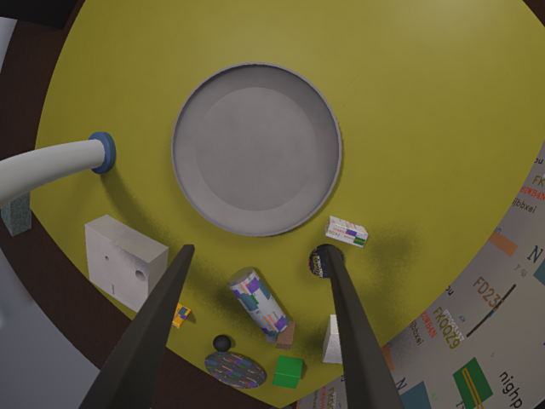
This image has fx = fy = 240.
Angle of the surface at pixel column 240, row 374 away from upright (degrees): 90
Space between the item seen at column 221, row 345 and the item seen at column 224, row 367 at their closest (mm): 22
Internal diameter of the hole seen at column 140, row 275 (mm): 25
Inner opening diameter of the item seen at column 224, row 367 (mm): 157
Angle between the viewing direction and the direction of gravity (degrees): 19
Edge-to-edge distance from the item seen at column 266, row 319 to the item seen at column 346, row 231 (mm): 137
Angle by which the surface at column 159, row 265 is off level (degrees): 90
